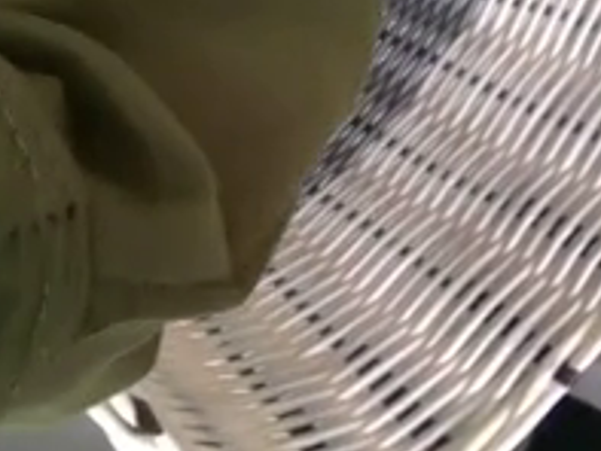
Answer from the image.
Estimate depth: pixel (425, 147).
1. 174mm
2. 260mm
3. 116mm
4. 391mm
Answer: 4
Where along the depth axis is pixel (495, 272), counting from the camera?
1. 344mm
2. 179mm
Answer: 1
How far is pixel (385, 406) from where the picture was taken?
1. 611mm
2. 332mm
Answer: 2
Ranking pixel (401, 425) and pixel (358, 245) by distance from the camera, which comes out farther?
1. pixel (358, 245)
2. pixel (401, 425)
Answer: 1
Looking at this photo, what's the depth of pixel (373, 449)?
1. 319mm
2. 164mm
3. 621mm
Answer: 1
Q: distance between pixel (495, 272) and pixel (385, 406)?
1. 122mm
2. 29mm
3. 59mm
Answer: 3
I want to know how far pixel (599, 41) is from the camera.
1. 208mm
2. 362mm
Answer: 2
